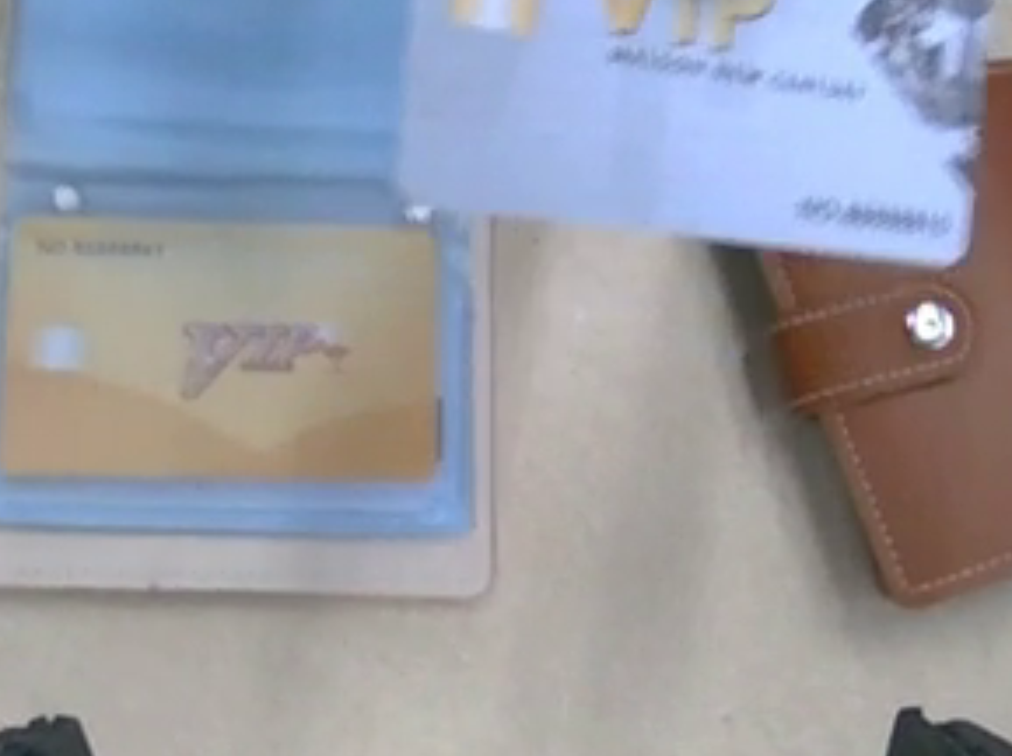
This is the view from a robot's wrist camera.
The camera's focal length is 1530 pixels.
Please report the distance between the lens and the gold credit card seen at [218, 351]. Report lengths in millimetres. roughly 306 millimetres
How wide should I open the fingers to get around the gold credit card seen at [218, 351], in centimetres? roughly 5.3 centimetres
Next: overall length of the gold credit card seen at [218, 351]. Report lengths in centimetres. roughly 8.6 centimetres
